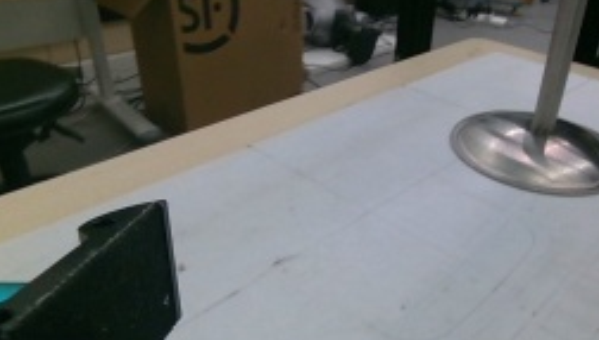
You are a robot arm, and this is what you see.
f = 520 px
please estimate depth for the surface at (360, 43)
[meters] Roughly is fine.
~2.5 meters.
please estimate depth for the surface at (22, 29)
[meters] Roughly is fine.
~1.9 meters.
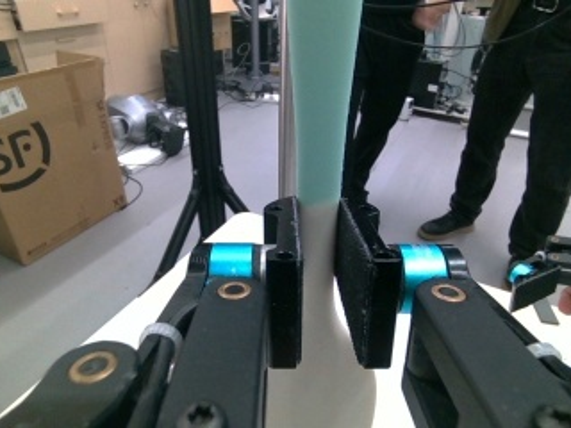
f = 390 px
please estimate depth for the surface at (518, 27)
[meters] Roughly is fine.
~1.2 meters.
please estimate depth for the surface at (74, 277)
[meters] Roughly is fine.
~1.4 meters.
